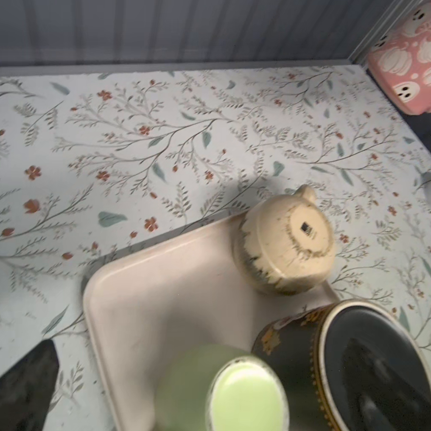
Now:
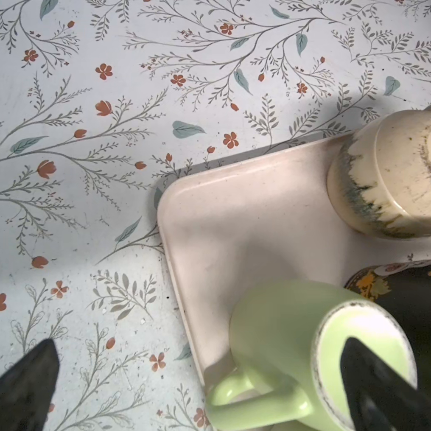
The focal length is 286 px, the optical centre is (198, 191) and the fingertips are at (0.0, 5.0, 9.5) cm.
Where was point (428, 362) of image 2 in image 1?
[301, 397]
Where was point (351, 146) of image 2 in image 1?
[244, 224]
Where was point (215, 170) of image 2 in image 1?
[137, 253]
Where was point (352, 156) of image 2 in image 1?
[244, 233]
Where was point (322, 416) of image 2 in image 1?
out of view
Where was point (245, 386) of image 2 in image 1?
out of view
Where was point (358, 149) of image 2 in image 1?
[248, 227]
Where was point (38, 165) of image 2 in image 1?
out of view
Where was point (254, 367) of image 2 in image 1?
out of view
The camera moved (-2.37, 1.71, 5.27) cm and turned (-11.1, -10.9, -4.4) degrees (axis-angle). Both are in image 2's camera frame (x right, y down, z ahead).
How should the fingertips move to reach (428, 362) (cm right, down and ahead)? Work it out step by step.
Same point in image 1: (301, 397)
Lens distortion: small
Corrected for the turn = (301, 397) rotated by (11.1, 10.9, 4.4) degrees = (337, 343)
Disparity in x = 337 − 428 = -91 px
Pixels from centre = 337 − 198 = 139 px
Depth = (focal length × move right − pixels from centre × move ahead) ÷ disparity = (286 × (-2.37) − 139 × 5.27) ÷ (-91) = (-677.82 − 732.53) ÷ (-91) = -1410.35 ÷ (-91) = 15.5 cm
Right of the camera ≈ 12.5 cm
Down from the camera ≈ 8.7 cm
From the fingertips = (right, down, depth) − fingertips = (12.5, 8.7, 15.5) − (0.0, 5.0, 9.5) = (12.5, 3.7, 6.0) cm
Between the fingers? no
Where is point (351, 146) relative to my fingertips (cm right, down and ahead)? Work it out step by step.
Same point in image 1: (244, 224)
Lens distortion: small
Corrected for the turn = (244, 224) rotated by (11.1, 10.9, 4.4) degrees = (301, 174)
Disparity in x = 301 − 351 = -50 px
Pixels from centre = 301 − 198 = 103 px
Depth = (focal length × move right − pixels from centre × move ahead) ÷ disparity = (286 × (-2.37) − 103 × 5.27) ÷ (-50) = (-677.82 − 542.81) ÷ (-50) = -1220.63 ÷ (-50) = 24.4 cm
Right of the camera ≈ 13.1 cm
Down from the camera ≈ -3.6 cm
From the fingertips = (right, down, depth) − fingertips = (13.1, -3.6, 24.4) − (0.0, 5.0, 9.5) = (13.1, -8.6, 14.9) cm
Between the fingers? no
